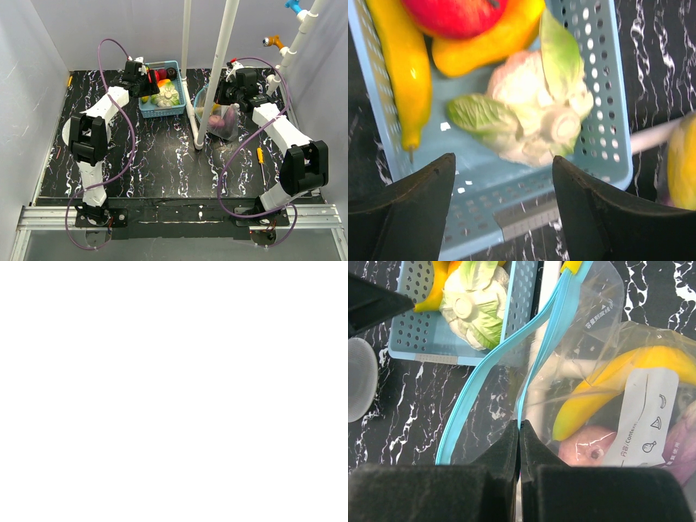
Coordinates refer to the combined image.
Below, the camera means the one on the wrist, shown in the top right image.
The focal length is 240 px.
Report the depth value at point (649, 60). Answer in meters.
0.358
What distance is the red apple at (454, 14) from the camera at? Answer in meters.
0.142
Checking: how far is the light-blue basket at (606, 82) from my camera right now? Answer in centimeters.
24.4
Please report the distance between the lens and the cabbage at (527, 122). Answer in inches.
7.8
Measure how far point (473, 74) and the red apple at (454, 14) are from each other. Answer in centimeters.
10.5
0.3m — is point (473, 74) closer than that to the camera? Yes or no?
Yes
